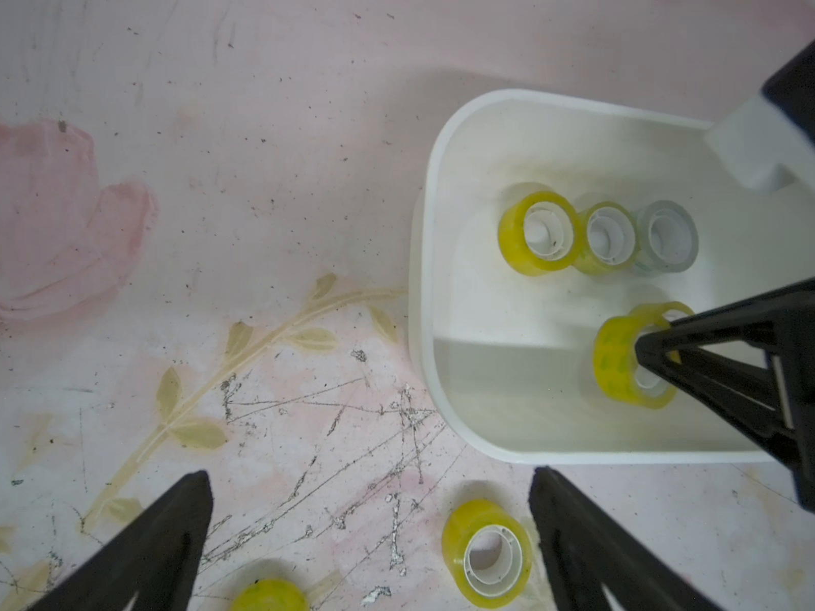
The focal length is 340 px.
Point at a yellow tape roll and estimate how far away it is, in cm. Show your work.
Pixel: (490, 586)
Edge pixels: (450, 572), (525, 532)
Size in the image = √((525 − 450)² + (572 − 532)²) = 85 px
Physical size ≈ 4.8 cm
Distance from the camera = focal length × physical size ÷ size in the image = 340 × 4.8 ÷ 85 = 19.2 cm
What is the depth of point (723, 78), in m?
0.275
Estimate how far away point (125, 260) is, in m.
0.191
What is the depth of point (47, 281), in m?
0.184
